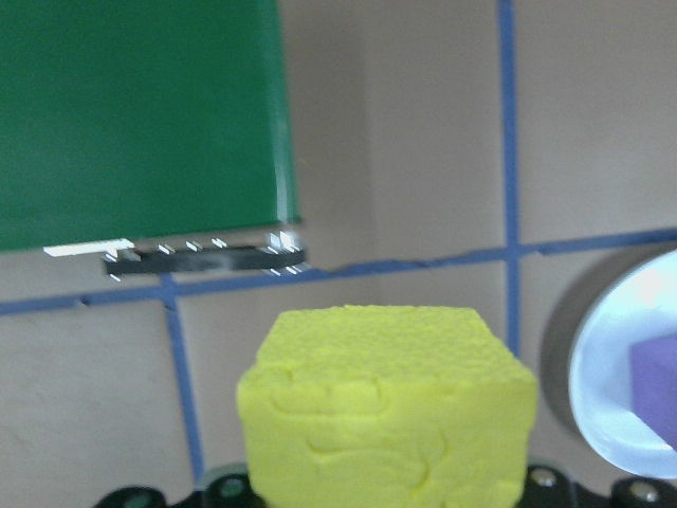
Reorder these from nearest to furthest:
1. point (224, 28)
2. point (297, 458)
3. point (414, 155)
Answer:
point (297, 458) → point (224, 28) → point (414, 155)

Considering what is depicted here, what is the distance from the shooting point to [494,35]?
0.310 metres

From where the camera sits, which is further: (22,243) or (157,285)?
(157,285)

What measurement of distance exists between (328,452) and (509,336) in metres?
0.295

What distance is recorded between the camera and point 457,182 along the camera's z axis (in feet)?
1.087

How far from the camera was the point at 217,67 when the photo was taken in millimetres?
252

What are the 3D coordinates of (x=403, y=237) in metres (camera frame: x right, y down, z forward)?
(0.042, -0.011, 0.339)

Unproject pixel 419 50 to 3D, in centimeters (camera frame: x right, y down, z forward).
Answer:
(4.8, -12.9, 31.0)

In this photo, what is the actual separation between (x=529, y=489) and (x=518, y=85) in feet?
0.908

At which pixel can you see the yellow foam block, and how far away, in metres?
[387,406], 0.093 metres

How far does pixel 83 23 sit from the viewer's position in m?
0.240

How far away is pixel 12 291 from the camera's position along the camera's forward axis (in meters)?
0.335

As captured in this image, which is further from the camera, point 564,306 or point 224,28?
point 564,306

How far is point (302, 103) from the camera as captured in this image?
31.4 cm

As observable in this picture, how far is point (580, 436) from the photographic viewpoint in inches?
15.21

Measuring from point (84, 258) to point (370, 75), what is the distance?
22.7 cm

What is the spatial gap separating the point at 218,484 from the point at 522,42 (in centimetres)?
30.9

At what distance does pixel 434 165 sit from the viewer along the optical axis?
0.328m
